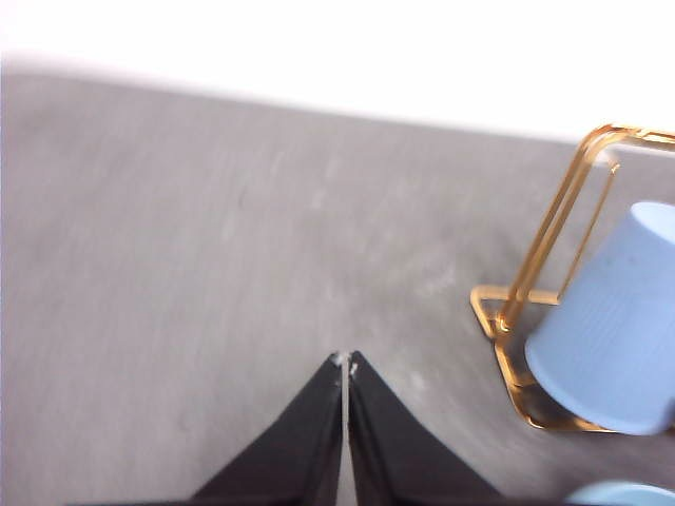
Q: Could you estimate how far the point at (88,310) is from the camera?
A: about 13.5 inches
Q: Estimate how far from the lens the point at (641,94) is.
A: about 30.0 inches
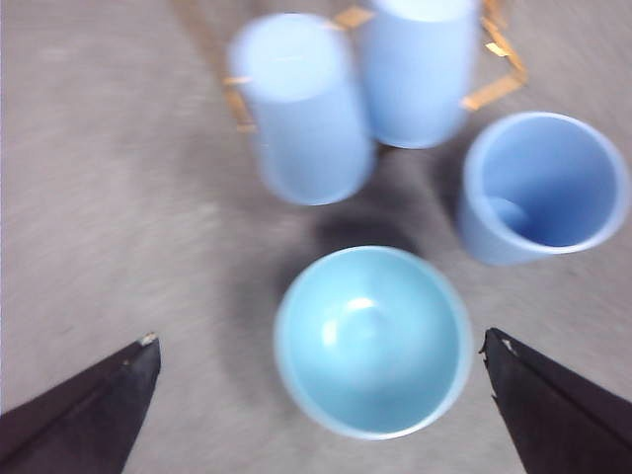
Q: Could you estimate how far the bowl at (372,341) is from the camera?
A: about 12.1 inches
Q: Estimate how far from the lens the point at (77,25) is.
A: about 14.8 inches
